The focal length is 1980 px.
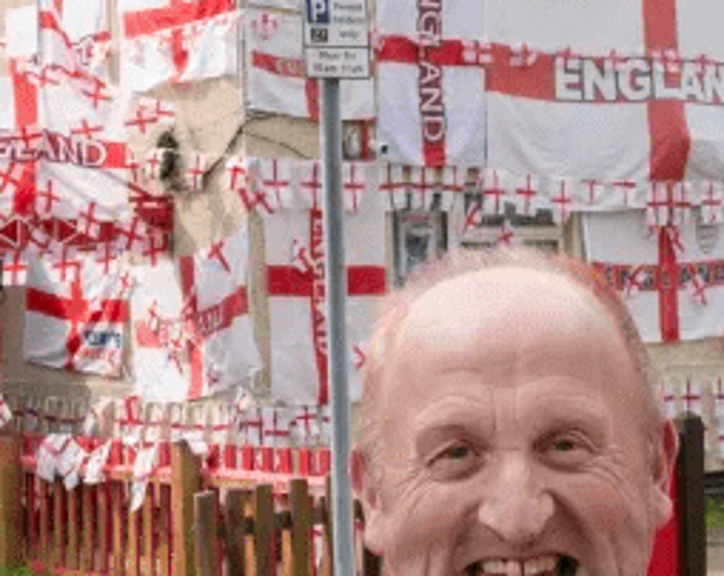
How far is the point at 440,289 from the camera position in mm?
2106

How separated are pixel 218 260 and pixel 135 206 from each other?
2.94 feet

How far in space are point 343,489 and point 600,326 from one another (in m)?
4.08

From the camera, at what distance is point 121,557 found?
1088 cm

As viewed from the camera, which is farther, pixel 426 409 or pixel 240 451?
pixel 240 451

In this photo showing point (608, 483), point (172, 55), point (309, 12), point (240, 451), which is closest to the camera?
point (608, 483)

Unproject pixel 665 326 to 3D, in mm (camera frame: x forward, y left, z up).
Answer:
(15512, -2396, -301)

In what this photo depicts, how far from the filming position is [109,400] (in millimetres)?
14761

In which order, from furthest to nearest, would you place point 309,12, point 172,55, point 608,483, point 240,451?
point 172,55 > point 240,451 > point 309,12 > point 608,483

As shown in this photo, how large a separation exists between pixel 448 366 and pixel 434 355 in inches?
0.9

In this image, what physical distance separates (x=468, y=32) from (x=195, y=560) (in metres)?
5.92

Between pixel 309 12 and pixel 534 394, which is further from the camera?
pixel 309 12

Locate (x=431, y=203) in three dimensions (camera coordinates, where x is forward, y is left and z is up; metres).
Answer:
(14.35, -0.51, 0.61)

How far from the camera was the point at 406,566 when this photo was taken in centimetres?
200

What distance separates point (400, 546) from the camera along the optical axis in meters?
2.01

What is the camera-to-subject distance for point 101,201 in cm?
1437

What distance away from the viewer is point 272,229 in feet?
44.9

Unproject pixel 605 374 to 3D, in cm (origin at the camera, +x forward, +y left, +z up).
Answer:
(202, -25, -9)

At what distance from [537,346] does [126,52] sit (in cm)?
1302

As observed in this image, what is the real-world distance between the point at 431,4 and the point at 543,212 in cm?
176

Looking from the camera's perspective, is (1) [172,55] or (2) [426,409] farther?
(1) [172,55]

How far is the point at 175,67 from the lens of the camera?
46.5ft

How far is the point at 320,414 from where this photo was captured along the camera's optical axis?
45.2 ft
